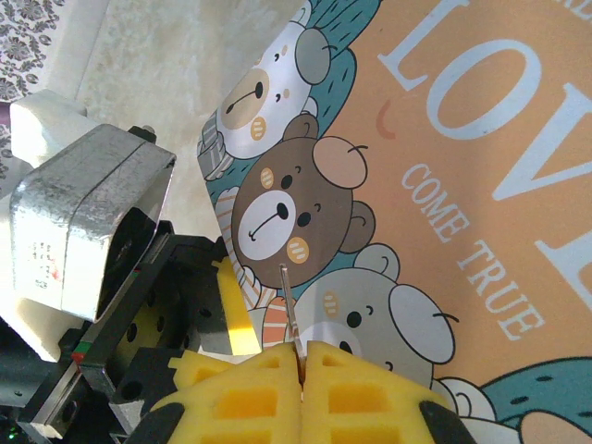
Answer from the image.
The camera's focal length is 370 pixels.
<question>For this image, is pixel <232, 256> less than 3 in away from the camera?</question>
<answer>no</answer>
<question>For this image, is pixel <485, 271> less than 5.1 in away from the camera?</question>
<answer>yes</answer>
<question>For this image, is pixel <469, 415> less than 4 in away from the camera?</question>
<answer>yes</answer>
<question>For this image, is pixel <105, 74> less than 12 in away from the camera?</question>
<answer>no</answer>
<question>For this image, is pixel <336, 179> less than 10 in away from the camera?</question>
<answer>yes</answer>
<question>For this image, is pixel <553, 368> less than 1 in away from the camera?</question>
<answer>no</answer>
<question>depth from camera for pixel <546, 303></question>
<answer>2.7 in</answer>
